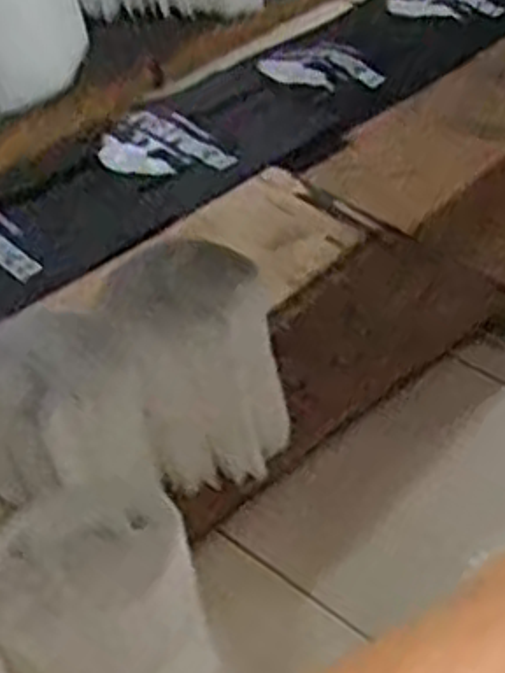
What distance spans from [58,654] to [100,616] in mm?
32

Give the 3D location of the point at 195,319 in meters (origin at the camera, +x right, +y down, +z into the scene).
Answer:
(-0.044, -0.013, 0.855)

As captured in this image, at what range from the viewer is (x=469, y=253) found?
1223mm

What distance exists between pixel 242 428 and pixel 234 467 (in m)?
0.04

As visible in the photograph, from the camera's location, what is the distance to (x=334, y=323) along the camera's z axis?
103.8cm

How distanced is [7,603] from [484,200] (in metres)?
0.72

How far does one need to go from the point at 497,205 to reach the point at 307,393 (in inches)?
12.63

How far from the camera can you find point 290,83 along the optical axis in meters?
1.48

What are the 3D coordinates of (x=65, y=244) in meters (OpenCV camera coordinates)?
(-0.204, -0.102, 1.203)

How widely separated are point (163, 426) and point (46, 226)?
43.3cm

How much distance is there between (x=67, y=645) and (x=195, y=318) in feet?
0.97

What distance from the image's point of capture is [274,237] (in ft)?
3.83

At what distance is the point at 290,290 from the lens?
100.0 cm

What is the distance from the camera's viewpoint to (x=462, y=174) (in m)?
1.49

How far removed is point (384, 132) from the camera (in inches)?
58.15

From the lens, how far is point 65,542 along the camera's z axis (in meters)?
0.69

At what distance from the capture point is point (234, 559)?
2.933 feet

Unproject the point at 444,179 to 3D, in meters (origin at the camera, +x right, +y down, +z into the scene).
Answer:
(0.275, -0.224, 1.488)
